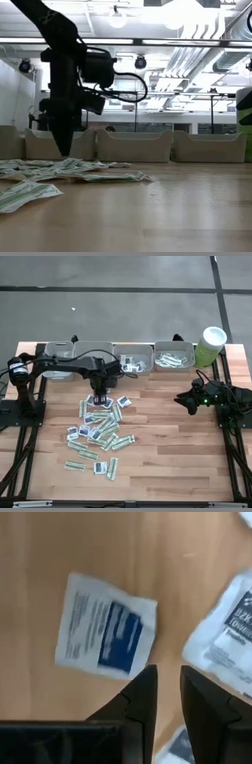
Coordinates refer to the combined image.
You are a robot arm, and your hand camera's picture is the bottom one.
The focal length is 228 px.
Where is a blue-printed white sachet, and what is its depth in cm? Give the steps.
Position in the image: (103, 634)
Edges: (61, 619), (153, 637)
Span in pixels = √((153 - 61)² + (637 - 619)²) = 94 px
True span ≈ 4.8 cm
Distance from the camera = focal length × true span / span in pixels = 228 × 4.8 / 94 = 11.6 cm
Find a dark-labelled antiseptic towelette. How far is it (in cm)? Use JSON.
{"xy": [251, 634], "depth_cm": 11.9}
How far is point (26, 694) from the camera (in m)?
0.13
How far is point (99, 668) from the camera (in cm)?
12.1
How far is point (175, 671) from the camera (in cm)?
12.6
